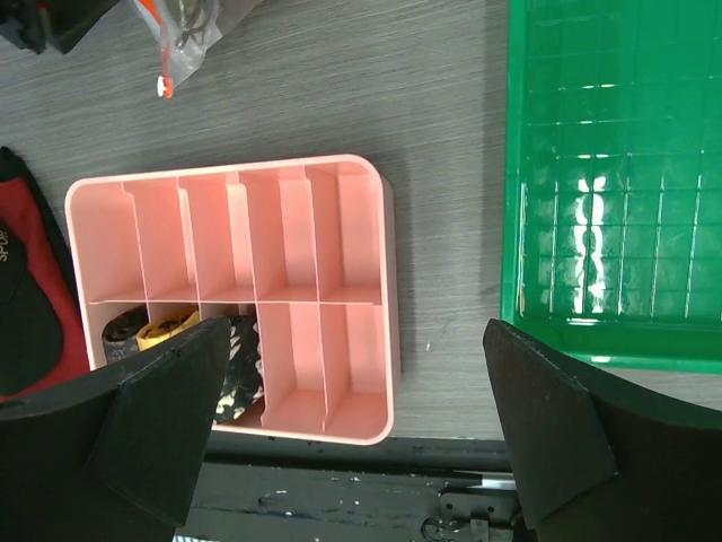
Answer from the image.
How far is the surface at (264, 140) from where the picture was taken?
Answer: 17.2 inches
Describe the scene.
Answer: A pink divided organizer sits on a grey wood-grain surface, with a few rolled fabric items in its lower-left compartments. A shiny green tray is on the right, and a clear plastic bag and some red and black items are near the left and top edges. Two dark gripper fingers reach in from the bottom.
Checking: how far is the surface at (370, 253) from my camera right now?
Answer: 16.6 inches
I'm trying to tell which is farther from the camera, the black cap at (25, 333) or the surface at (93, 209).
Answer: the black cap at (25, 333)
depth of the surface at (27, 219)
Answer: 19.7 inches
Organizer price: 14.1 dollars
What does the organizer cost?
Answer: 14.1 dollars
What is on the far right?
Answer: It is a shiny green tray with a grid pattern.
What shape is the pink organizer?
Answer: It is roughly rectangular with rounded corners.
